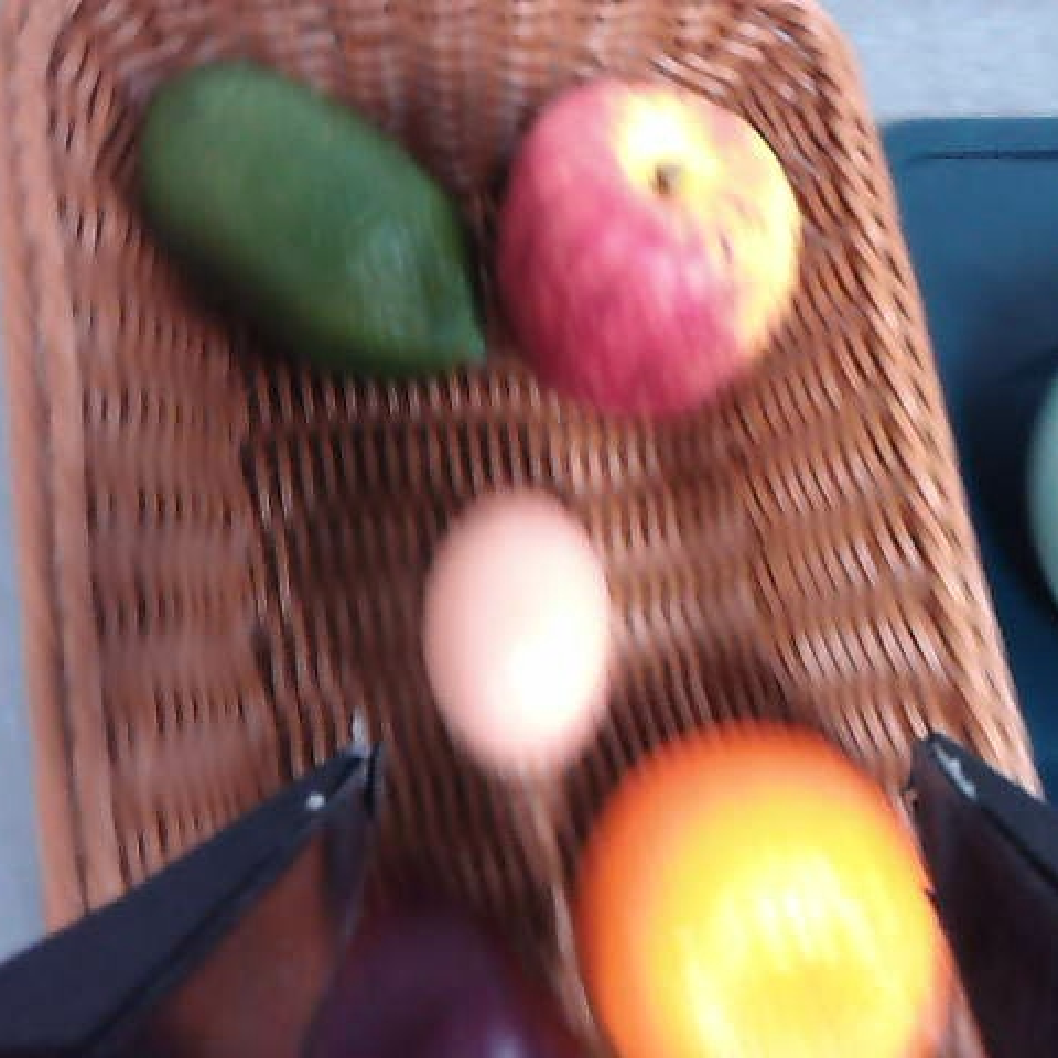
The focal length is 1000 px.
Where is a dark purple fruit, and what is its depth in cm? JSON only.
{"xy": [419, 995], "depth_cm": 18.1}
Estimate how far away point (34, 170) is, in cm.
19.9
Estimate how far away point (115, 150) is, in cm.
22.3
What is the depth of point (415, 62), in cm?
24.8
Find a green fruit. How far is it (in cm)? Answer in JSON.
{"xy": [309, 221], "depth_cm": 21.2}
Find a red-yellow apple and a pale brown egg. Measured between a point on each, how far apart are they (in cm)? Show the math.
Red-yellow apple: pixel (649, 245), depth: about 21.1 cm
Pale brown egg: pixel (514, 629), depth: about 21.6 cm
Gap in the image plane: about 8.7 cm
Depth gap = 21.6 - 21.1 = 0.5 cm
Total distance = sqrt(gap in the image plane^2 + depth gap^2) = sqrt(8.7^2 + 0.5^2) = 8.7 cm
